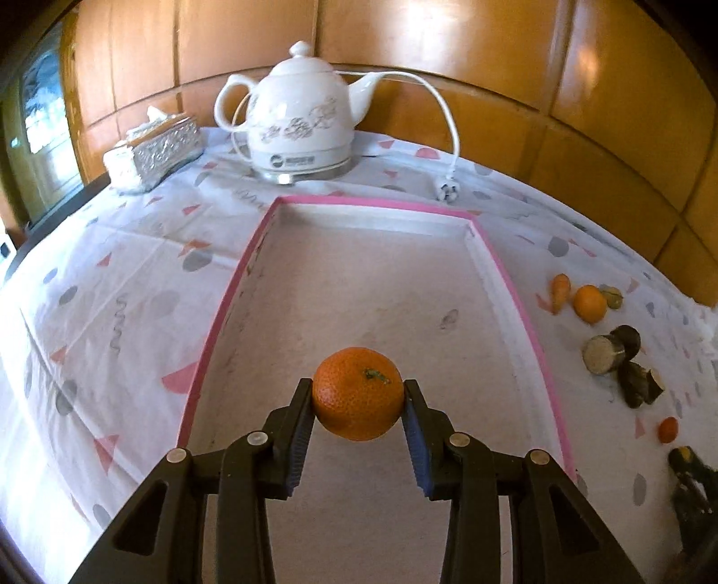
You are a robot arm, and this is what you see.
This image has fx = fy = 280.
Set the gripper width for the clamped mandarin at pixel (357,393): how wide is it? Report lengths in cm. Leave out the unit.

3.5

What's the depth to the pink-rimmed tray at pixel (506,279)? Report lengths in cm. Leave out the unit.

18.1

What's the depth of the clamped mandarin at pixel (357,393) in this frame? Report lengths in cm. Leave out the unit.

9.4

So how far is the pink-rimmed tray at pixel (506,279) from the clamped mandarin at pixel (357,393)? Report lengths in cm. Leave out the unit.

15.0

